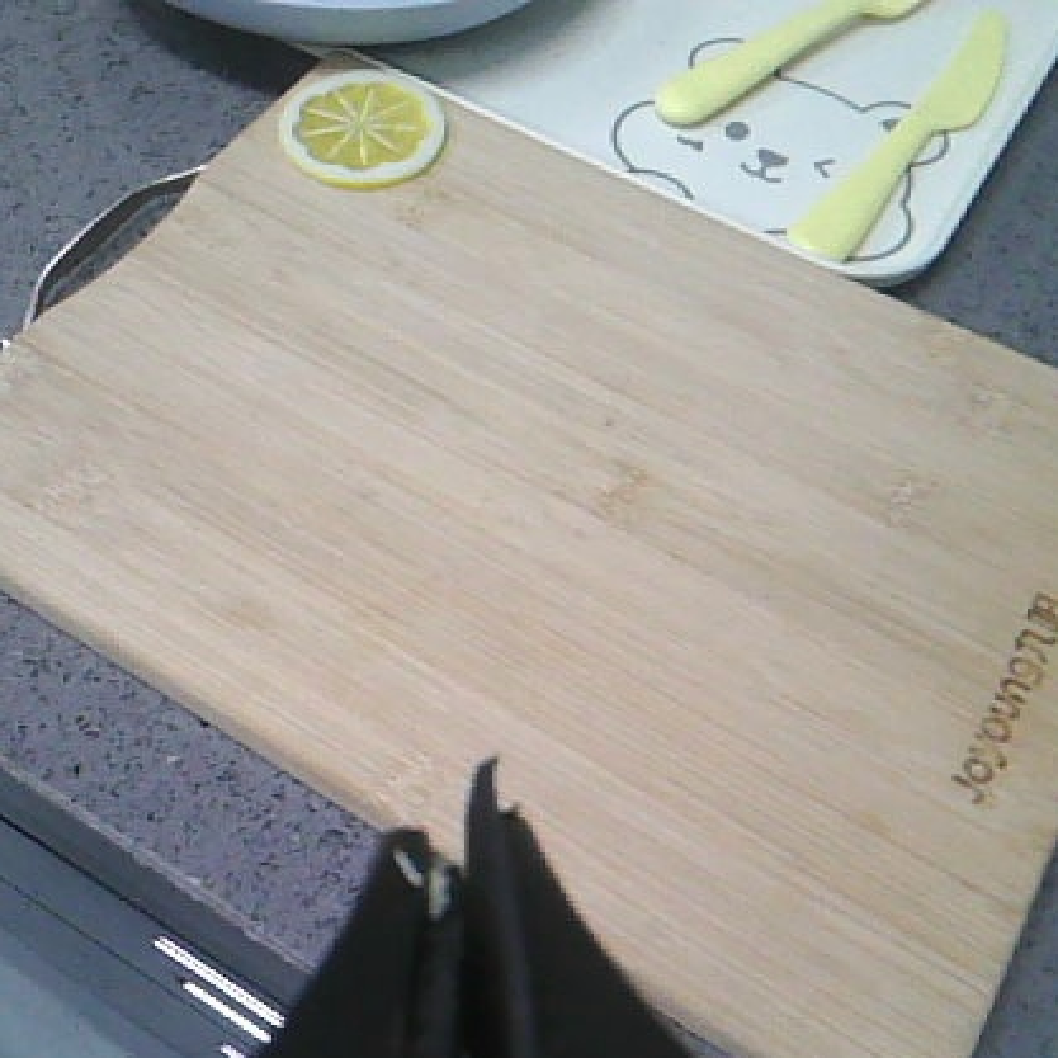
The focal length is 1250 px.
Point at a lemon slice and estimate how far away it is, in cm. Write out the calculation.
Pixel: (361, 128)
Endpoints: (280, 128), (445, 128)
Size in the image = 445 − 280 = 165 px
True size ≈ 5.8 cm
Distance = focal length × true size / size in the image = 1250 × 5.8 / 165 = 43.9 cm
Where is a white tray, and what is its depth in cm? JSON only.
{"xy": [572, 69], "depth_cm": 48.8}
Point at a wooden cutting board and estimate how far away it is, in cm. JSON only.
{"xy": [470, 463], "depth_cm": 37.1}
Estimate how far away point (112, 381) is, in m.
0.38
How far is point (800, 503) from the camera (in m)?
0.37
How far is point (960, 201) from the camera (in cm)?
44.5
